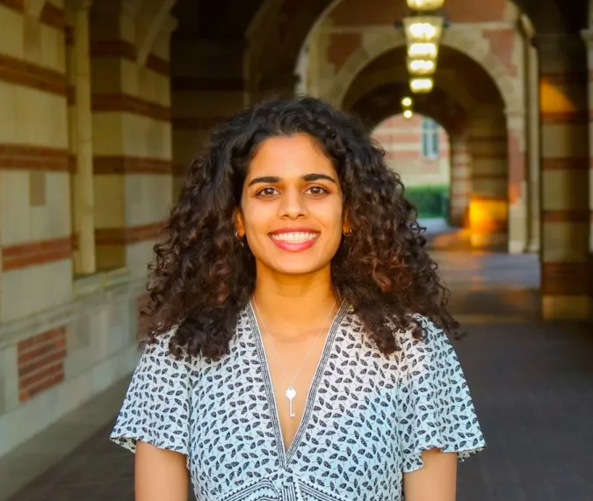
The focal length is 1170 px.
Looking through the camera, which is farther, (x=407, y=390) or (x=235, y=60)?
(x=235, y=60)

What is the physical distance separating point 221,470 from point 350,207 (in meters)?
0.63

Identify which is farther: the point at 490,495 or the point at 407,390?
the point at 490,495

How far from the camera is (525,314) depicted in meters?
14.4

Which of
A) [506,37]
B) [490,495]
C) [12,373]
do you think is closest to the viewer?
[490,495]

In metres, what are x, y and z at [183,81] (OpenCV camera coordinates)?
(-1.31, -1.96, 13.59)

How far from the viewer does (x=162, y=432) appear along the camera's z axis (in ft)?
7.95

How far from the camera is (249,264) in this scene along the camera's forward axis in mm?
2682

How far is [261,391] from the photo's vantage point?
2.41 m

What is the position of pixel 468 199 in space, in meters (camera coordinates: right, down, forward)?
(5.67, -1.66, 38.62)

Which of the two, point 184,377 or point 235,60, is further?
point 235,60

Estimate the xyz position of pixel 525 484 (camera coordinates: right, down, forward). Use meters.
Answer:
(1.23, 1.25, 6.27)

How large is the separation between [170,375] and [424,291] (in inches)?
23.3

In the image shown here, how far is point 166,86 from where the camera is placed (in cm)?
1155

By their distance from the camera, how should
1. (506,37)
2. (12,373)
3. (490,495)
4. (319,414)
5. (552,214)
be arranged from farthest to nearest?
(506,37), (552,214), (12,373), (490,495), (319,414)

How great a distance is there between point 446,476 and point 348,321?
39 cm

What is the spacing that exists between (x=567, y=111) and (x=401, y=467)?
11.3 m

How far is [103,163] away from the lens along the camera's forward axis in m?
10.1

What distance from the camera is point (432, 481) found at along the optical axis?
2.44 meters

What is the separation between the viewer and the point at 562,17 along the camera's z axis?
1330cm

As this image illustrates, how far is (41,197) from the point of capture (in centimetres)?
793

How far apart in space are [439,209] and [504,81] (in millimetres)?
29320

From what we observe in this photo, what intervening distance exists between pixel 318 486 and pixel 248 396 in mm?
236
